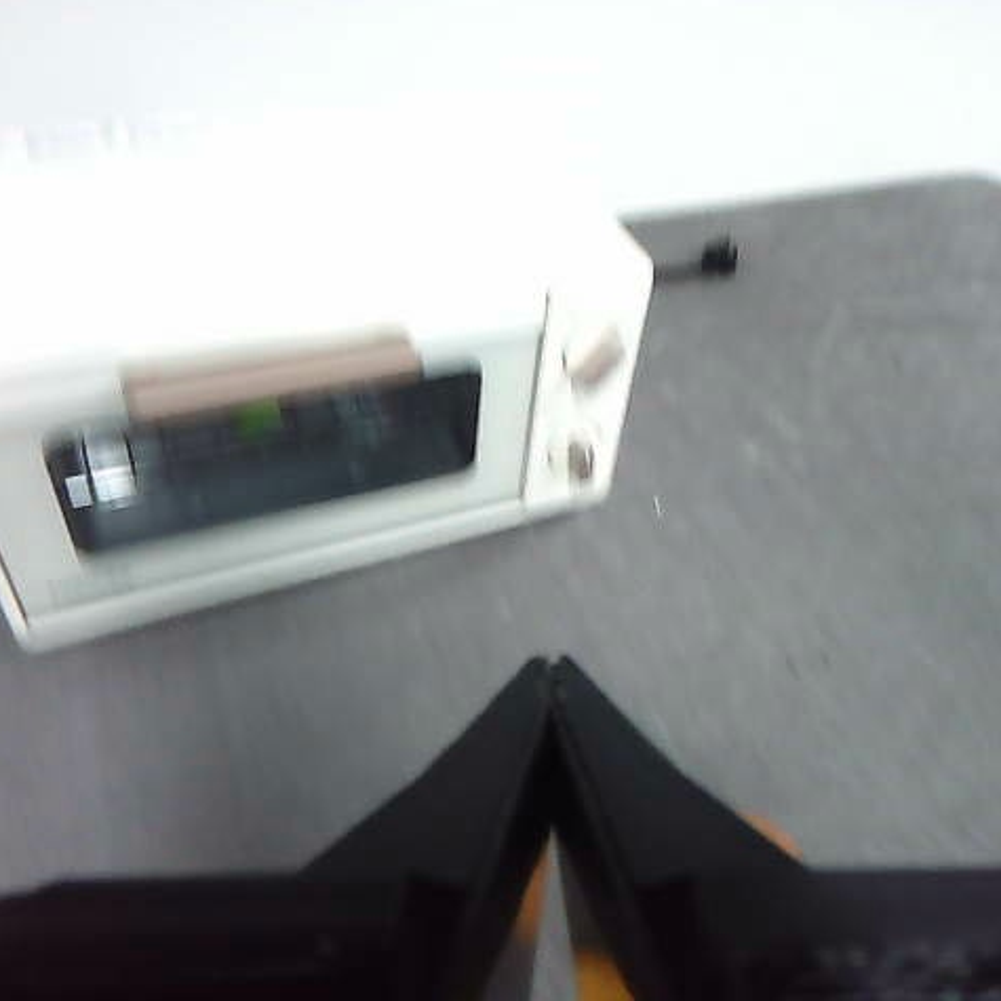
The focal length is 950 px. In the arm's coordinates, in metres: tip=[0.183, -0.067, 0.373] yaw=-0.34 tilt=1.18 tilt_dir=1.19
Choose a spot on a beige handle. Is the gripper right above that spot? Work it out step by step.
Beige handle: at (161, 395)
Going straight down, the gripper lands: below the picture
Gap right in the picture ≈ -0.157 m
Gap up in the picture ≈ 0.272 m
Picture right, in the arm's axes = (cos(yaw), sin(yaw)) = (cos(-0.34), sin(-0.34)) = (0.943, -0.333)
Picture up, in the arm's axes = (-sin(yaw), cos(yaw)) = (0.333, 0.943)
Move = gap right · picture right + gap up · picture up = -0.157 · (0.943, -0.333) + 0.272 · (0.333, 0.943) = (-0.057, 0.309) m
Goal = tip + move = (0.183, -0.067) + (-0.057, 0.309) = (0.126, 0.242) m
Length of the move = √((-0.057)² + 0.309²) = 0.314 m
Lined up (within 0.02 m)? 0.314 ≥ 0.02, so no
